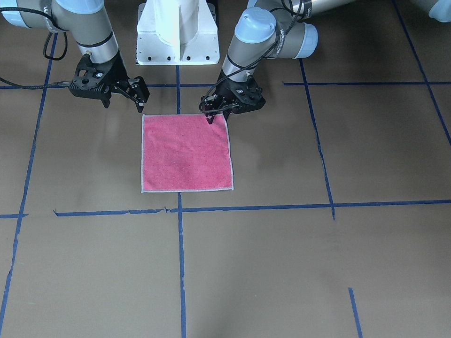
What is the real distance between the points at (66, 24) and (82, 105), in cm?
39.1
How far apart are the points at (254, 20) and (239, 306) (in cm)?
62.2
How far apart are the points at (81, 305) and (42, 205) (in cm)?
26.9
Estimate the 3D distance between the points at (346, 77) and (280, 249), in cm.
60.6
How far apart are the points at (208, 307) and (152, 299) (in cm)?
13.0
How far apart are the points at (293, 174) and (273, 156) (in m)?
0.077
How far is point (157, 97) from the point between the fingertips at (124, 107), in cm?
17.2
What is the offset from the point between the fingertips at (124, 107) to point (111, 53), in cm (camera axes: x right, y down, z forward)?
1.7, -7.5, -17.4
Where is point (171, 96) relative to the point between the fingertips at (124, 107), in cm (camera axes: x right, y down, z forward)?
10.6, -6.2, 15.0
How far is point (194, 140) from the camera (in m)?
0.912
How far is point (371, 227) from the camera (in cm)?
83.9
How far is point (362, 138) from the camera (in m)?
0.950
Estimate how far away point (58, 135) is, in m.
0.908
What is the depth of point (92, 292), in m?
0.747
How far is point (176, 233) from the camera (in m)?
0.812
